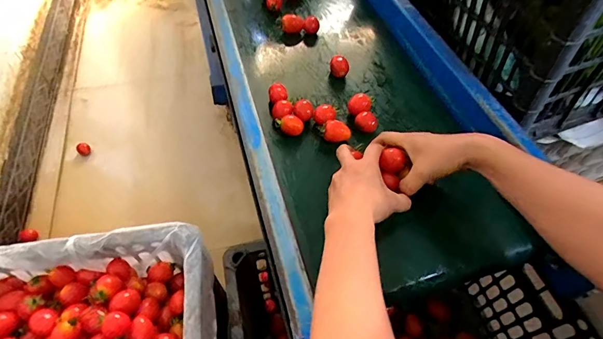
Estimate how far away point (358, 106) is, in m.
0.562
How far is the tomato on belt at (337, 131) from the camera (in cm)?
54.0
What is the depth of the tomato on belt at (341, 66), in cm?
62.8
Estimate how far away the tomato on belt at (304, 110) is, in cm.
55.7
